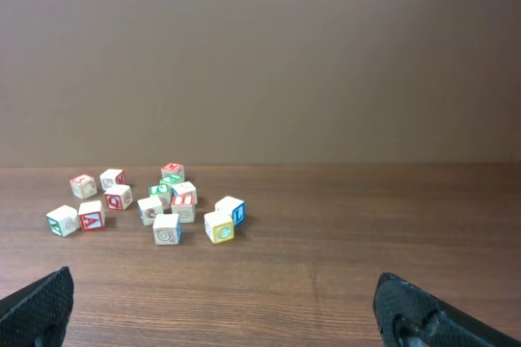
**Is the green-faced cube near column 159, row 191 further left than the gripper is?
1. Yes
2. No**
1. Yes

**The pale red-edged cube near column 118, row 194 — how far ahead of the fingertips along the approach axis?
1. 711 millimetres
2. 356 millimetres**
2. 356 millimetres

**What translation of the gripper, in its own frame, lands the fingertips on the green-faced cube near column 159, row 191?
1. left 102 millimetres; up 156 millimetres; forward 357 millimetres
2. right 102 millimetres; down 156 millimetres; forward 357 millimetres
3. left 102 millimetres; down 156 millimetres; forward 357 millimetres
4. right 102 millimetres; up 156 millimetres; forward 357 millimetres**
3. left 102 millimetres; down 156 millimetres; forward 357 millimetres

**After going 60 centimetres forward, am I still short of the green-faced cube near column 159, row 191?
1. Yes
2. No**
2. No

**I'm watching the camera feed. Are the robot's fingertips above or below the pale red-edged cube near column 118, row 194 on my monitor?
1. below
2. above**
1. below

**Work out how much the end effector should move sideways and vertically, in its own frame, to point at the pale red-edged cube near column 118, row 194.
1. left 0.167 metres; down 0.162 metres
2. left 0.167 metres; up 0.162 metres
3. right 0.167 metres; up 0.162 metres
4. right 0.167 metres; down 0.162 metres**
1. left 0.167 metres; down 0.162 metres

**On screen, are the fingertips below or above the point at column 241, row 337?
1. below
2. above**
2. above

